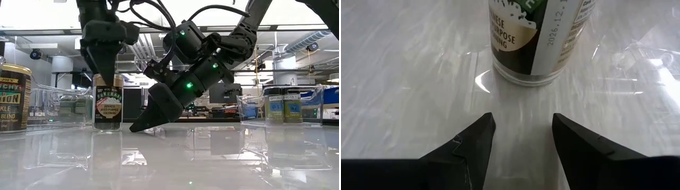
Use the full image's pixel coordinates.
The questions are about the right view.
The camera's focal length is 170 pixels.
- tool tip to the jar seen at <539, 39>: 0.052 m
